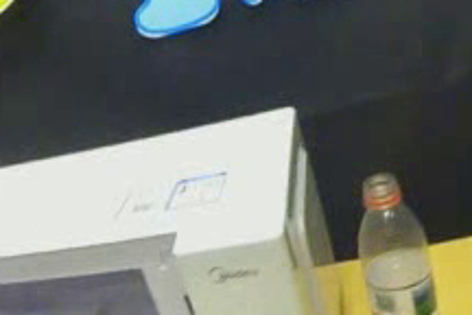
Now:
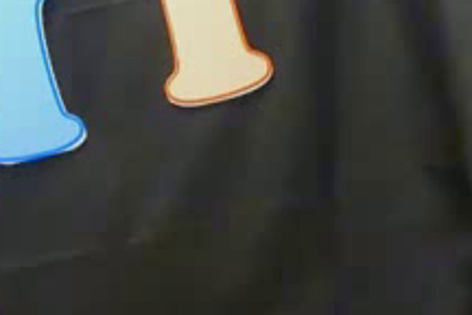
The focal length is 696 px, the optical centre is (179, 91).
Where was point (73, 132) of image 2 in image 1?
out of view
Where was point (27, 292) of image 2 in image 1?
[336, 135]
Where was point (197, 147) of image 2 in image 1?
out of view
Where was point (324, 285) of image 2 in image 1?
out of view
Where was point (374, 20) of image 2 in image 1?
out of view
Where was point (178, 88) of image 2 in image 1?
out of view
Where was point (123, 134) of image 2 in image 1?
out of view
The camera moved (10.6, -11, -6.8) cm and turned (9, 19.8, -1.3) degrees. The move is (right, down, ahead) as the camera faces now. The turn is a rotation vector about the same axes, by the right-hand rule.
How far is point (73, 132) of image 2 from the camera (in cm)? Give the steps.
Match in image 1: out of view, so can't triangulate
Estimated depth: about 94.4 cm
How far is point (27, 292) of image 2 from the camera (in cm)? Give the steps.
Match in image 1: (336, 135)
Lens distortion: too large to triangulate
Estimated depth: about 93.1 cm
